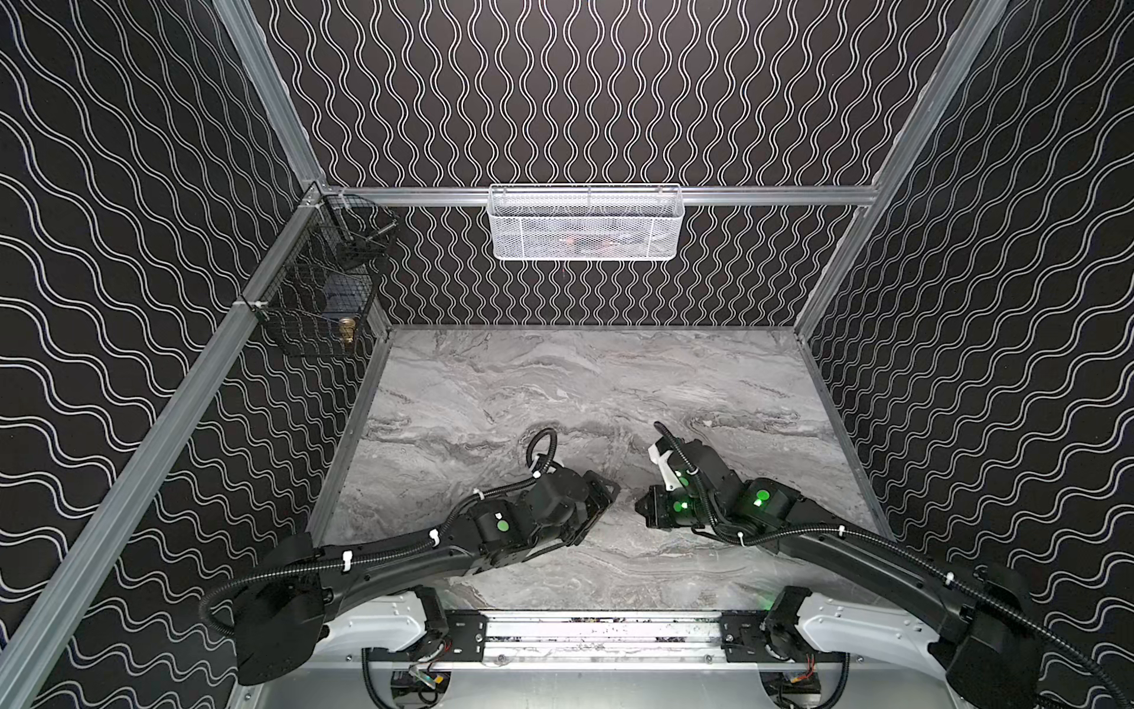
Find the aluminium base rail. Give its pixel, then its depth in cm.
(544, 639), 76.8 cm
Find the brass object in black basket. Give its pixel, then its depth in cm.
(344, 328), 82.8 cm
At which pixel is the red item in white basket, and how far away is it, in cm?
(570, 240), 97.3 cm
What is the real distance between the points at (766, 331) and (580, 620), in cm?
88.4
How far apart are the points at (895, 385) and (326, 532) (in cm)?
119.8
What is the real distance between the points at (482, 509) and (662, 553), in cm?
42.8
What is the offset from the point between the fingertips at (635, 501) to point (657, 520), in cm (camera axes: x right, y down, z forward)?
1.7, -0.2, -11.0
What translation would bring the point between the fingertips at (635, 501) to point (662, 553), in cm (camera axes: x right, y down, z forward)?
6.1, 11.9, 6.3
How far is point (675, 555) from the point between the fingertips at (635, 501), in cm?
16.1
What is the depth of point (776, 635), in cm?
66.3
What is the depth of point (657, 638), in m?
0.769
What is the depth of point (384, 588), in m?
0.474
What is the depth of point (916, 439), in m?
0.841
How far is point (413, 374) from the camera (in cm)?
113.7
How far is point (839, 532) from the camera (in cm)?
49.8
